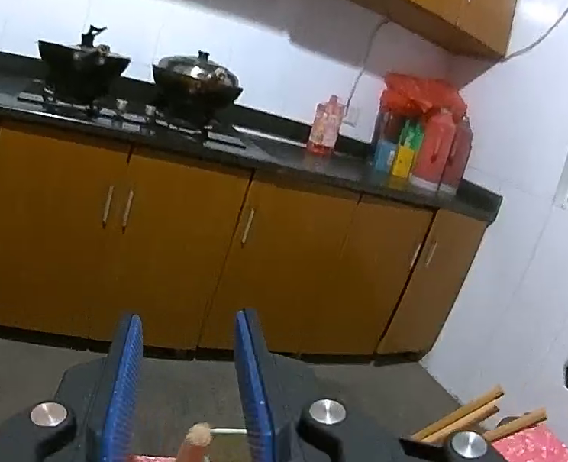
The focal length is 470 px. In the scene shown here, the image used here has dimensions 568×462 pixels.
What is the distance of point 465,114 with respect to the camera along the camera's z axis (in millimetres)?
2111

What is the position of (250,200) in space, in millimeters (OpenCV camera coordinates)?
(-102, -94, 1455)

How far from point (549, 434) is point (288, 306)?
110.4cm

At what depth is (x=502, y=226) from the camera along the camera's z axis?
6.326 feet

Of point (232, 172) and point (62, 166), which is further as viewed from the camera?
point (232, 172)

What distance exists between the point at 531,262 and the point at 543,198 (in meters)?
0.260

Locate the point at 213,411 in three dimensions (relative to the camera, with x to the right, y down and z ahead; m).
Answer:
(-0.206, 0.577, 1.412)

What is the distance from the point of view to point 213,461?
28.8 centimetres

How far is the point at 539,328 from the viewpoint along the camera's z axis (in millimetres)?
1684

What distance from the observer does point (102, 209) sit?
4.162 feet

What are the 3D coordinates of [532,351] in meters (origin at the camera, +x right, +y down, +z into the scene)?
(1.030, 0.488, 1.687)

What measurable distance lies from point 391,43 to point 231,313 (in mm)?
1450

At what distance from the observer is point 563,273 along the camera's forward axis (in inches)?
64.28

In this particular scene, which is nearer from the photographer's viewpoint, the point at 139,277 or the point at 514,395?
the point at 139,277

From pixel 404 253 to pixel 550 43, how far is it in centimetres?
115.4

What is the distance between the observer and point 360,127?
2.179 metres

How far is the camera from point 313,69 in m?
1.977

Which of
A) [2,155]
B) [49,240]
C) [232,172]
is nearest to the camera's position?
[2,155]

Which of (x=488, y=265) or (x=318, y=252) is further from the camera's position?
(x=488, y=265)

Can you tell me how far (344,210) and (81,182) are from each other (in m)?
0.870

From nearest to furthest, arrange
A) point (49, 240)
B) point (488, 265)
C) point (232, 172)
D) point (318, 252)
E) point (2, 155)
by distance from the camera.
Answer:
point (2, 155) → point (49, 240) → point (232, 172) → point (318, 252) → point (488, 265)

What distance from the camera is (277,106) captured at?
1970 millimetres

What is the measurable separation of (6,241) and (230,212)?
68.4 centimetres
